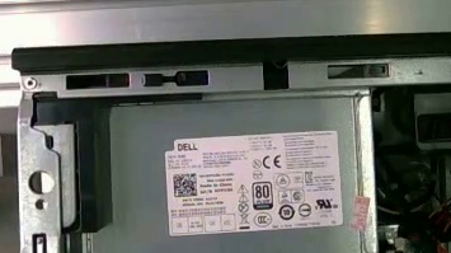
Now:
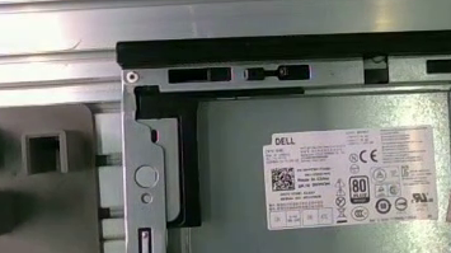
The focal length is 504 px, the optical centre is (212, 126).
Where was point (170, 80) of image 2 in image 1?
[68, 86]
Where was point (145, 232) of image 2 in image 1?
[40, 237]
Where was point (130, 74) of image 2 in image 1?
[28, 80]
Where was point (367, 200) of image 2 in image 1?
[270, 206]
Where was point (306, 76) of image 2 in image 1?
[205, 82]
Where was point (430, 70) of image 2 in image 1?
[331, 75]
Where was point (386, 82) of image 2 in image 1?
[287, 87]
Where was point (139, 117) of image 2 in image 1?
[35, 124]
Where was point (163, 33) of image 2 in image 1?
[106, 36]
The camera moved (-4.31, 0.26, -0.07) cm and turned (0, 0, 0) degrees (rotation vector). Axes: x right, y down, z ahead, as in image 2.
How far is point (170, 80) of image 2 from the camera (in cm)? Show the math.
Same point in image 1: (68, 86)
Lens distortion: small
Without the rotation = (68, 86) rotated by (0, 0, 0) degrees = (68, 86)
Parallax in x = 68 − 170 = -102 px
Pixels from centre = 68 − 212 = -144 px
Depth = (focal length × move right − pixels from centre × move ahead) ÷ parallax = (504 × (-4.31) − (-144) × (-0.07)) ÷ (-102) = (-2172.24 − 10.08) ÷ (-102) = -2182.32 ÷ (-102) = 21.4 cm
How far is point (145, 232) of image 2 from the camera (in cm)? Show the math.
Same point in image 1: (40, 237)
Lens distortion: small
Without the rotation = (40, 237) rotated by (0, 0, 0) degrees = (40, 237)
Parallax in x = 40 − 145 = -105 px
Pixels from centre = 40 − 212 = -172 px
Depth = (focal length × move right − pixels from centre × move ahead) ÷ parallax = (504 × (-4.31) − (-172) × (-0.07)) ÷ (-105) = (-2172.24 − 12.04) ÷ (-105) = -2184.28 ÷ (-105) = 20.8 cm
